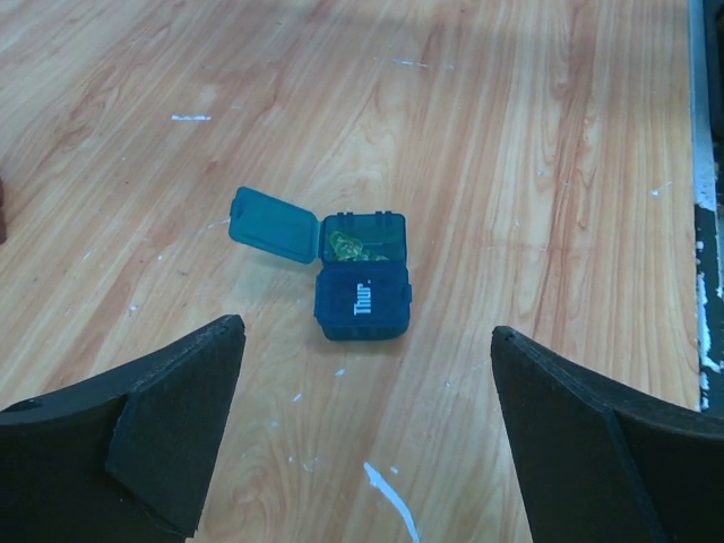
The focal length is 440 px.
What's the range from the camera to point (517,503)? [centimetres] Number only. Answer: 16.5
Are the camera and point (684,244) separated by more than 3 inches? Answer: Yes.
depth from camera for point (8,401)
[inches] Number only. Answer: 7.7
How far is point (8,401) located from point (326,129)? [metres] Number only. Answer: 0.211
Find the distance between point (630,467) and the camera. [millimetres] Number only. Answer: 69
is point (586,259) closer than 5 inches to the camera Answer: No.
